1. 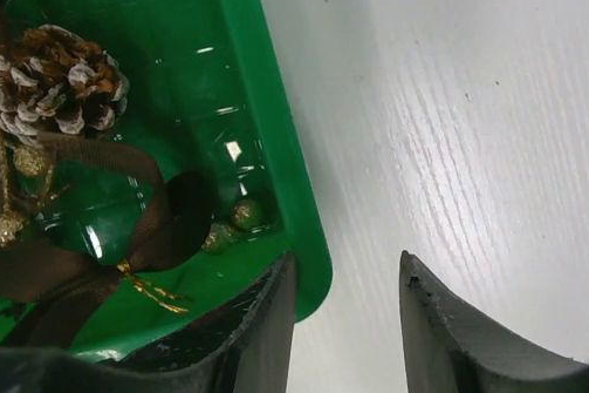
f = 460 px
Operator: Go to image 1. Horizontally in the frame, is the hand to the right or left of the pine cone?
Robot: right
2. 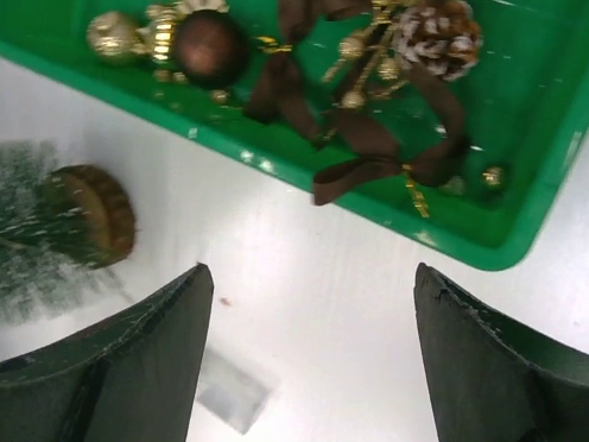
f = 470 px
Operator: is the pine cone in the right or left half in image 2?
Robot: right
